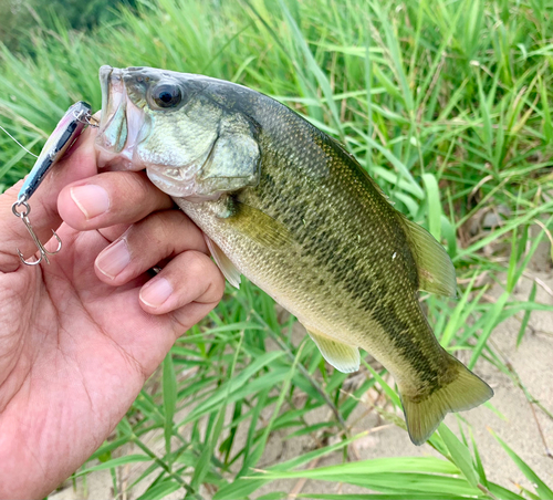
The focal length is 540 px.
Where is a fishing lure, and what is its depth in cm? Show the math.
Location: (44, 167)
Edge pixels: (21, 261), (77, 102)
Size in pixels = √((77 - 21)² + (261 - 102)²) = 169 px
Real size ≈ 5.4 cm
Distance from the camera = focal length × real size / size in pixels = 540 × 5.4 / 169 = 17.3 cm
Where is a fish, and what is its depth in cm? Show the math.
Location: (295, 226)
Edge pixels: (103, 66), (488, 398)
Size in pixels = √((488 - 103)² + (398 - 66)²) = 508 px
Real size ≈ 19.3 cm
Distance from the camera = focal length × real size / size in pixels = 540 × 19.3 / 508 = 20.5 cm
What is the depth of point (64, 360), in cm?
20.3
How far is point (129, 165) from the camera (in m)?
0.193
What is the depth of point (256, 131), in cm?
20.0
